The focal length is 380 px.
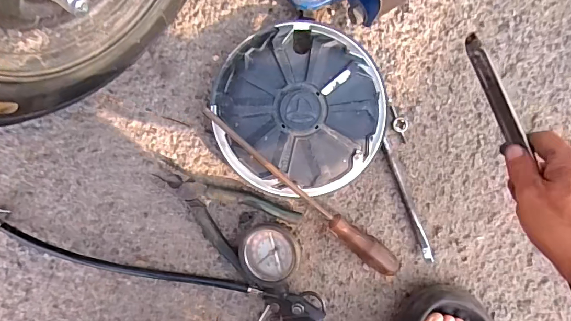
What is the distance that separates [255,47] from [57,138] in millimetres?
270

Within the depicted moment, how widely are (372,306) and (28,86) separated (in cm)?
43.9

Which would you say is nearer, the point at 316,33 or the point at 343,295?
the point at 316,33

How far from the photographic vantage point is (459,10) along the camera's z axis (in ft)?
1.580

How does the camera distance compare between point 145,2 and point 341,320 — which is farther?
point 341,320

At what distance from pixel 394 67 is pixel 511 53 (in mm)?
147

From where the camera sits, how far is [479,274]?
1.608 feet

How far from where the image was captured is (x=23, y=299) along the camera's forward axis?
1.559ft

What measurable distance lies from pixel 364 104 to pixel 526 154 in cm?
17.0

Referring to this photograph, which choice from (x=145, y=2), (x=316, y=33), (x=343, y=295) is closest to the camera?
(x=145, y=2)

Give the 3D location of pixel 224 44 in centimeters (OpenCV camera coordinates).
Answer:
(-7.6, -14.5, 47.7)

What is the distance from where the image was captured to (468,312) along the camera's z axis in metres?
0.455

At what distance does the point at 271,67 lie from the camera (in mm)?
436

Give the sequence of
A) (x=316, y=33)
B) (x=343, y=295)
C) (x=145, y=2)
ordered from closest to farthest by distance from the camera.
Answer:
(x=145, y=2) < (x=316, y=33) < (x=343, y=295)

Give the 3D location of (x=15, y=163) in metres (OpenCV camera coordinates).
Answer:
(-0.334, 0.004, 0.472)

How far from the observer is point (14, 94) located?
301mm

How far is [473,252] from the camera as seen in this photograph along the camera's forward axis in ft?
1.600

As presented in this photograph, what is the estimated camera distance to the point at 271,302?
46.1cm

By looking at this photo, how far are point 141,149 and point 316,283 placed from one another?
276mm

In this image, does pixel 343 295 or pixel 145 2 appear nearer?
pixel 145 2

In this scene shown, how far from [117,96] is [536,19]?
1.750ft

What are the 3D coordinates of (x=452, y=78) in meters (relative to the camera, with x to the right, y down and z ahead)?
(0.210, -0.103, 0.484)

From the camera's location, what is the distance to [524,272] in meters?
0.486
